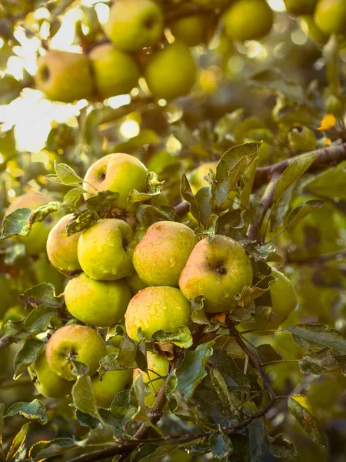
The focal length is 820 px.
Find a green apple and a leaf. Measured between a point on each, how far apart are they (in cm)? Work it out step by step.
Green apple: pixel (216, 273), depth ≈ 79.3 cm
Leaf: pixel (307, 418), depth ≈ 78.1 cm
Offset across the image ≈ 16.1 cm
Depth offset = 79.3 − 78.1 = 1.2 cm
Total distance = √(offset across the image² + depth offset²) = √(16.1² + 1.2²) = 16.1 cm
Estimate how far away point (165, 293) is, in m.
0.810
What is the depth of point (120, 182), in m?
0.884
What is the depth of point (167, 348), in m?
0.783
